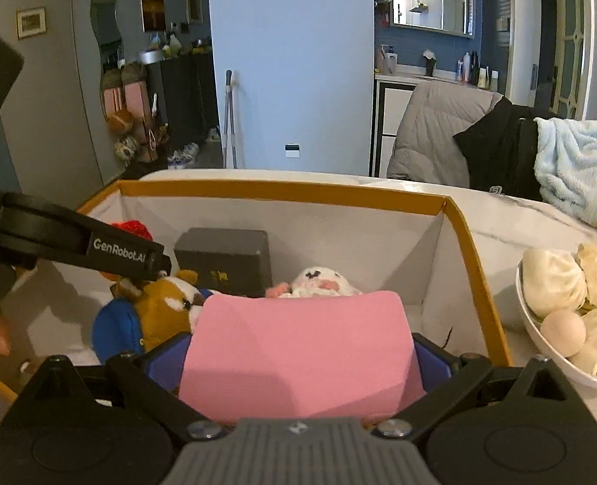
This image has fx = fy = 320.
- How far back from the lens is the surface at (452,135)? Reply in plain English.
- Approximately 77.3 cm.
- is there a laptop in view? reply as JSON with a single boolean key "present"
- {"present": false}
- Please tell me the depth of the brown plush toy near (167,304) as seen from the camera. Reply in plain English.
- I'd say 16.5 cm.
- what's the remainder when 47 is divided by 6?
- The remainder is 5, since 6 times 7 is 42.
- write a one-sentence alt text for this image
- A gripper holds a pink object over an open box with soft toys inside.
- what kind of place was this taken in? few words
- inside a home
